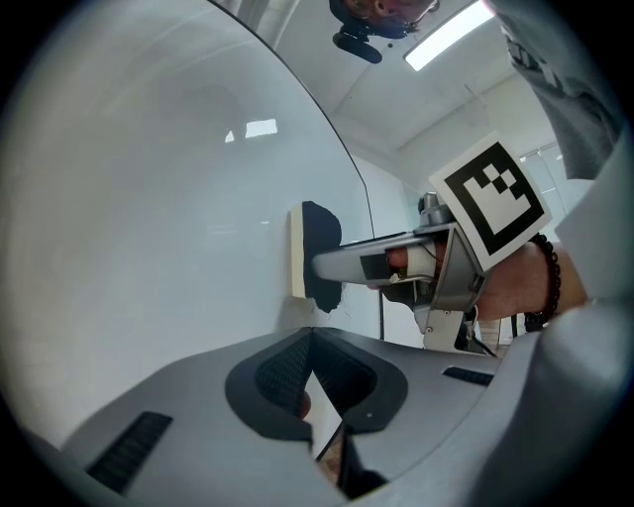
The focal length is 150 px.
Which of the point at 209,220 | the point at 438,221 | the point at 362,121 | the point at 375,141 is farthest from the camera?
the point at 375,141

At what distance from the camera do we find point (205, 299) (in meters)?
0.089

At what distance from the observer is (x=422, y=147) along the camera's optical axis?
2.037 meters

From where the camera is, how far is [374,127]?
189.7cm

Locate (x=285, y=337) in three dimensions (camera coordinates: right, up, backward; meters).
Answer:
(-0.019, -0.052, -0.086)

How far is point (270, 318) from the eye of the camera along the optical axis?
13.7 cm

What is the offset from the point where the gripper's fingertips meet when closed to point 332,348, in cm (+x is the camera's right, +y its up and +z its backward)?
(0.1, -0.2, 3.1)

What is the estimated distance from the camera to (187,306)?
7.8cm

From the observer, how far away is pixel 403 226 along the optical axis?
1638 millimetres

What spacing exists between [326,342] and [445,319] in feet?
0.294

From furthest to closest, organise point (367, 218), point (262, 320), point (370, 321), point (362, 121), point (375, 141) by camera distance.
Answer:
point (375, 141) > point (362, 121) > point (367, 218) > point (370, 321) > point (262, 320)

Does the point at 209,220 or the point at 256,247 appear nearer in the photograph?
the point at 209,220

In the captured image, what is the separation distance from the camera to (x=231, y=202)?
0.117 meters

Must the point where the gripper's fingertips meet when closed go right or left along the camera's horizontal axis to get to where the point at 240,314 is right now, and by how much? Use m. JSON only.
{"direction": "left", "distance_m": 0.071}

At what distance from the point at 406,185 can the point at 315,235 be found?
272.9cm

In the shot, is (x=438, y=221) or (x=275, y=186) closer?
(x=438, y=221)

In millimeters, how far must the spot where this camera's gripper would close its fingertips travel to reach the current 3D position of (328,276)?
43

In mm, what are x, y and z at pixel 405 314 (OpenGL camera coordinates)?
(768, -518, -1130)

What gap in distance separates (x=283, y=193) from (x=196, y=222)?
0.116m

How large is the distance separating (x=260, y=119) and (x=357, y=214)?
1.493 ft

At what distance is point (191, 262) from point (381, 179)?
215.1 cm

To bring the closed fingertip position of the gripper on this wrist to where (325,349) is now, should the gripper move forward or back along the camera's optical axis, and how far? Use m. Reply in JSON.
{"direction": "back", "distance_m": 0.025}

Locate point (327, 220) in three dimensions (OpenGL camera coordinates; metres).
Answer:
(0.014, 0.043, -0.184)

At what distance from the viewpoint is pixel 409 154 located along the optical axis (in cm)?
225.7

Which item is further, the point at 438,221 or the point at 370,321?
the point at 370,321

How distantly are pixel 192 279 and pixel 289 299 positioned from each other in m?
0.102

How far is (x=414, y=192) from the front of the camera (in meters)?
2.217
